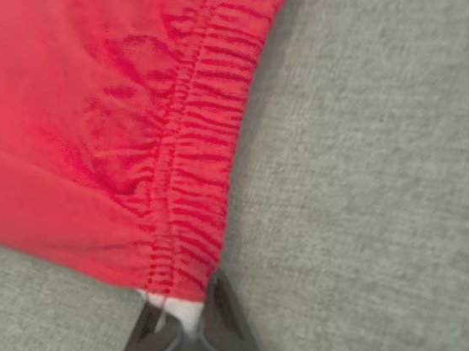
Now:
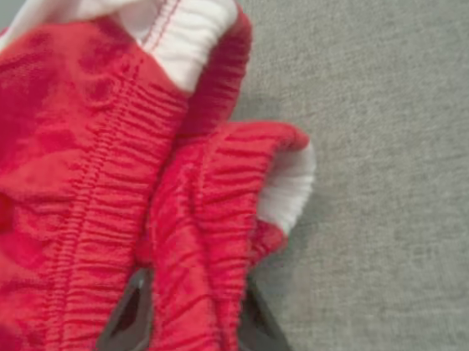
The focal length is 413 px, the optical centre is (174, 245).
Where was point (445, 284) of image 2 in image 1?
[402, 77]
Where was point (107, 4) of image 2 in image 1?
out of view
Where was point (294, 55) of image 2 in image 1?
out of view
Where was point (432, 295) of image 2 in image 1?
[387, 84]
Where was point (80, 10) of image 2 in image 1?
out of view
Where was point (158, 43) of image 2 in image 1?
out of view
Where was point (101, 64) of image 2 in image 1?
out of view
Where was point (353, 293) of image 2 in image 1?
[325, 74]
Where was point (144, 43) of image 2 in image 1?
out of view
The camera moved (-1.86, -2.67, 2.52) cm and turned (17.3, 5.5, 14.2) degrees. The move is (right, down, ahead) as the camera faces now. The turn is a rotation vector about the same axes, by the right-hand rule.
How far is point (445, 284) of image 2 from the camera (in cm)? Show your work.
In image 1: (402, 77)
Lens distortion: small
Without the rotation = (402, 77) rotated by (-17.3, -5.5, -14.2) degrees = (309, 174)
Shift in x = 309 - 445 = -136 px
Pixels from centre = 309 - 174 = 135 px
Depth = (focal length × move right - pixels from centre × move ahead) / shift = (413 × (-1.86) - 135 × 2.52) / (-136) = (-768.18 - 340.2) / (-136) = -1108.38 / (-136) = 8.1 cm
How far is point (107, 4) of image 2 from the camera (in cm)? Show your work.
In image 1: out of view, so can't triangulate
Depth by eye ≈ 10.1 cm
